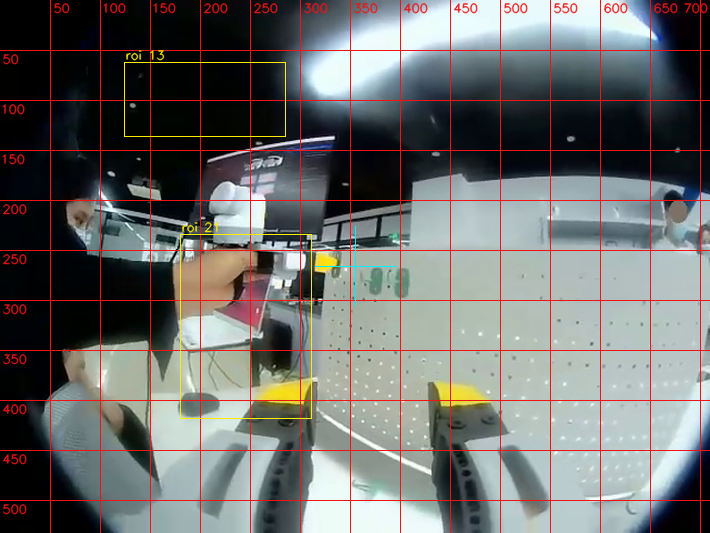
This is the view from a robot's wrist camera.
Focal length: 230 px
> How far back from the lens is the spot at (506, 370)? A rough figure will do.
24 centimeters.
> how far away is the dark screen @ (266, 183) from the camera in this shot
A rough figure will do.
68 centimeters.
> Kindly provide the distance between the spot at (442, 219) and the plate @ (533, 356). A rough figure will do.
290 centimeters.
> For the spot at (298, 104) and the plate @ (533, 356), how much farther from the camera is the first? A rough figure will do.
168 centimeters.
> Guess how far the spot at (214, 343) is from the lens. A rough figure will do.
52 centimeters.
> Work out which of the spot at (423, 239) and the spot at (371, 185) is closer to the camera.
The spot at (423, 239).
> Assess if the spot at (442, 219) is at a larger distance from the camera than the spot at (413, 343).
Yes.
